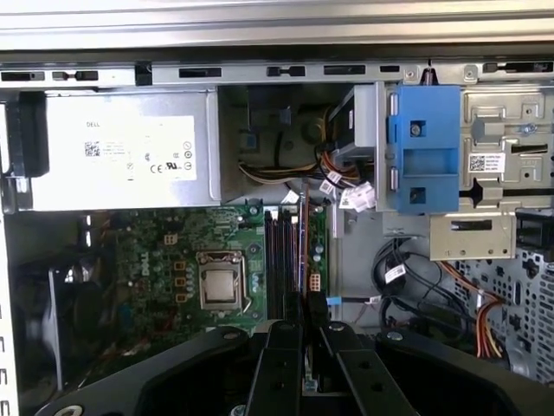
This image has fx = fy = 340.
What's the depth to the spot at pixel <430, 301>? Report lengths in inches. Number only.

15.8

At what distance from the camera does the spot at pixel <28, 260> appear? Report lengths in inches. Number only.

9.5

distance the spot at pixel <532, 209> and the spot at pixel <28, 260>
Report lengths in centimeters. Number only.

35.8

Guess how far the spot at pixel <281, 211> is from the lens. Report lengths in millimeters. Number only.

370

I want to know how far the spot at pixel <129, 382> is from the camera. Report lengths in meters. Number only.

0.084

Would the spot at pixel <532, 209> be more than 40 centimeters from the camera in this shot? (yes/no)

No

